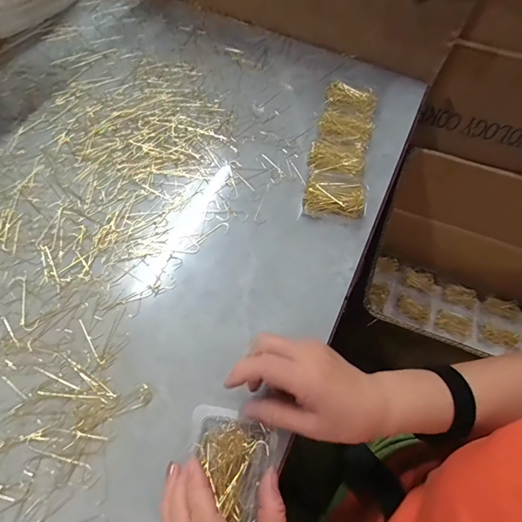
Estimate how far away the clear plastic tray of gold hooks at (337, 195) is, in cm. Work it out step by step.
Opposite edges: (303, 196), (365, 196)
Real size ≈ 7.4 cm
Size in the image = 365 − 303 = 62 px
Focal length ≈ 380 px
Depth = focal length × real size ÷ size in the image = 380 × 7.4 ÷ 62 = 45.4 cm
